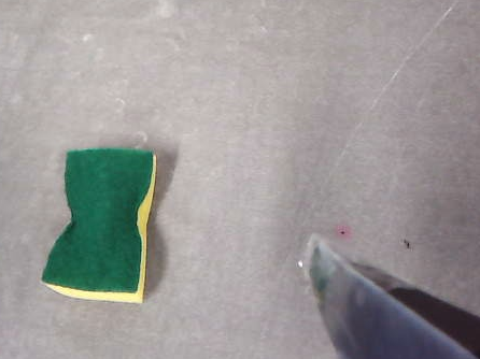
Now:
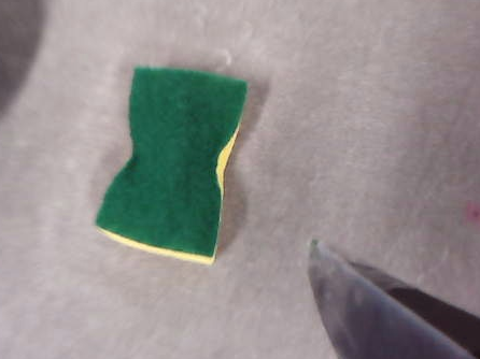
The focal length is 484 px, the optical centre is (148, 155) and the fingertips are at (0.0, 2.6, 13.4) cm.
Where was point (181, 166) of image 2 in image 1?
[106, 223]
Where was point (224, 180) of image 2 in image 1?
[147, 232]
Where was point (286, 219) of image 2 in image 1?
[200, 257]
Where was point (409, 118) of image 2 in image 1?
[283, 165]
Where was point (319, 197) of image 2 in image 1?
[223, 235]
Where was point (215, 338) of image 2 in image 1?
out of view
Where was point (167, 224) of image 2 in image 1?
[98, 269]
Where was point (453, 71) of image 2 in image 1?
[312, 126]
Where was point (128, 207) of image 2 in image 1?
[67, 262]
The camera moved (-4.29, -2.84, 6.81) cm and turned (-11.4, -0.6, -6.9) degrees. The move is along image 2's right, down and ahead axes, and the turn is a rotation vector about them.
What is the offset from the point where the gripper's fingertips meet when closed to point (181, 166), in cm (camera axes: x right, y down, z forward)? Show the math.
Same point in image 1: (106, 223)
Lens distortion: small
With the camera's turn undone = (106, 223) rotated by (11.4, 0.6, 6.9) degrees = (109, 121)
Shift in x = 109 − 181 = -72 px
Pixels from centre = 109 − 148 = -39 px
Depth = (focal length × move right − pixels from centre × move ahead) ÷ shift = (484 × (-4.29) − (-39) × 6.81) ÷ (-72) = (-2076.36 − (-265.59)) ÷ (-72) = -1810.77 ÷ (-72) = 25.1 cm
Right of the camera = (x − centre x) × depth ÷ focal length = (181 − 148) × 25.1 ÷ 484 = 1.7 cm
Down from the camera = (y − centre y) × depth ÷ focal length = (166 − 155) × 25.1 ÷ 484 = 0.6 cm
Offset = (right, down, depth) − fingertips = (1.7, 0.6, 25.1) − (0.0, 2.6, 13.4) = (1.7, -2.0, 11.7) cm
Between the fingers? no
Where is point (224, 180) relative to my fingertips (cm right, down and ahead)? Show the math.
Same point in image 1: (147, 232)
Lens distortion: small
With the camera's turn undone = (147, 232) rotated by (11.4, 0.6, 6.9) degrees = (149, 135)
Shift in x = 149 − 224 = -75 px
Pixels from centre = 149 − 148 = 1 px
Depth = (focal length × move right − pixels from centre × move ahead) ÷ shift = (484 × (-4.29) − 1 × 6.81) ÷ (-75) = (-2076.36 − 6.81) ÷ (-75) = -2083.17 ÷ (-75) = 27.8 cm
Right of the camera = (x − centre x) × depth ÷ focal length = (224 − 148) × 27.8 ÷ 484 = 4.4 cm
Down from the camera = (y − centre y) × depth ÷ focal length = (180 − 155) × 27.8 ÷ 484 = 1.4 cm
Offset = (right, down, depth) − fingertips = (4.4, 1.4, 27.8) − (0.0, 2.6, 13.4) = (4.4, -1.2, 14.4) cm
Between the fingers? no
